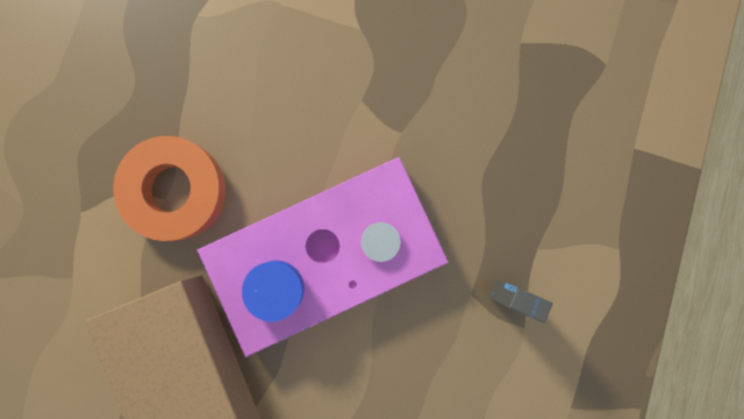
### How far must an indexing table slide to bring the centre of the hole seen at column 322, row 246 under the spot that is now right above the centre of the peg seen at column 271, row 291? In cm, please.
4.0

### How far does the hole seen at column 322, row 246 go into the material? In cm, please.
1.4

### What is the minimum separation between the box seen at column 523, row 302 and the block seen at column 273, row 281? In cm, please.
3.8

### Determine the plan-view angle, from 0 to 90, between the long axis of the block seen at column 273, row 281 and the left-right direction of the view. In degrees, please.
25

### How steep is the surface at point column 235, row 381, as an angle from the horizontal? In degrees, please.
90

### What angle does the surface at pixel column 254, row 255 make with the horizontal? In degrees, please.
0

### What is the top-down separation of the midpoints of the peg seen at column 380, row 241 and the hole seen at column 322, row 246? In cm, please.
3.7

